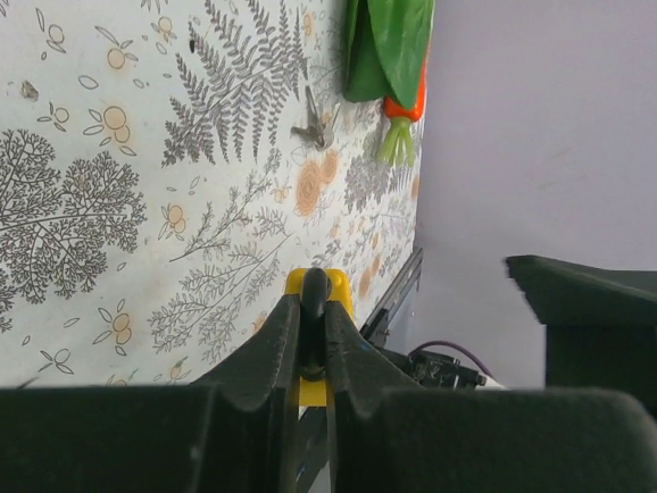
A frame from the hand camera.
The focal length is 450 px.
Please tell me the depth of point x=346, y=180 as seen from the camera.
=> I'd say 17.3 inches.
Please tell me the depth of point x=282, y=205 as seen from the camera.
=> I'd say 13.2 inches.
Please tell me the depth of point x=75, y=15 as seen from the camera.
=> I'd say 6.5 inches.
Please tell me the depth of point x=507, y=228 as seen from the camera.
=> I'd say 28.7 inches.
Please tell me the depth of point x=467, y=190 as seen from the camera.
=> I'd say 28.5 inches.
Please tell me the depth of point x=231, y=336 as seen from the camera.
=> I'd say 12.0 inches.
